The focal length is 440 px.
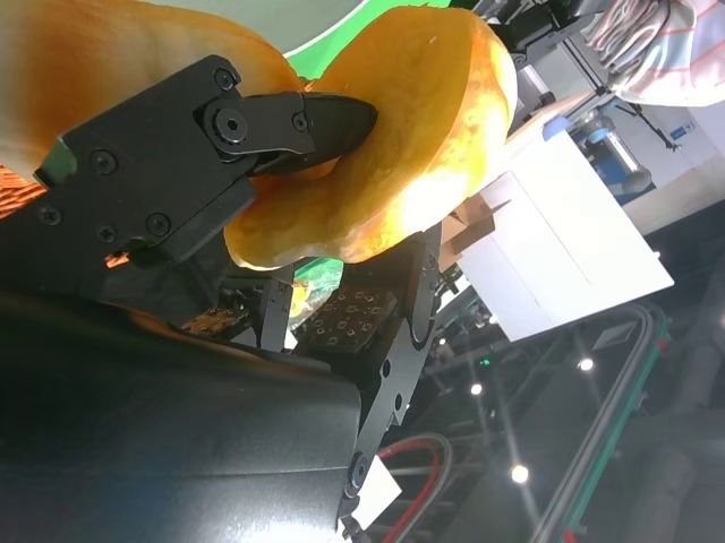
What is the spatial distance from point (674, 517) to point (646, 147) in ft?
9.670

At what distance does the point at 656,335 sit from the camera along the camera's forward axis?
3876mm

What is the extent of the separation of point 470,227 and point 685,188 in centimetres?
275.7

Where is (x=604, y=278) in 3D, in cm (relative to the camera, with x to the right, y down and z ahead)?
(129.3, 4.6, 239.4)

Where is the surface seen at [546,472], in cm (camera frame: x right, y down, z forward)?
(140.3, 159.1, 343.2)

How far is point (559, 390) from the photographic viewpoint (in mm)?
4242

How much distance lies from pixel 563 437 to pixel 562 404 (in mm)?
474

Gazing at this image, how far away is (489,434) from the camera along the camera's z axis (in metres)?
4.343

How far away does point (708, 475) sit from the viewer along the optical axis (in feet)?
8.001

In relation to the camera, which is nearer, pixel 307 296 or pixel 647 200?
pixel 307 296

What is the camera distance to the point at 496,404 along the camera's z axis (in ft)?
15.983

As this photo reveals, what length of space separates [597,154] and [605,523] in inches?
86.11

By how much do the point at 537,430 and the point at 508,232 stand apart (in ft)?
7.562

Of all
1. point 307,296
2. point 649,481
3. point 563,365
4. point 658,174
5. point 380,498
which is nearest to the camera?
point 307,296

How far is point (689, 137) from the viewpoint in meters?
3.643

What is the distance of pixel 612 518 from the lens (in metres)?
2.572

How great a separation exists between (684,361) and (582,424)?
0.933 m

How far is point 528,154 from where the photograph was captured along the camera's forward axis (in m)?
2.324

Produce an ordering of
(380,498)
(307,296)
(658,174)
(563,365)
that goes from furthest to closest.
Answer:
1. (563,365)
2. (658,174)
3. (380,498)
4. (307,296)

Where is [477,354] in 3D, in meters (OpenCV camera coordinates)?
(1.348, 1.041, 5.430)

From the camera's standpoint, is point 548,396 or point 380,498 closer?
point 380,498

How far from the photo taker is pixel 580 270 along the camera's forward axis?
2.456 metres

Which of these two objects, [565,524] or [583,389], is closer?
[565,524]
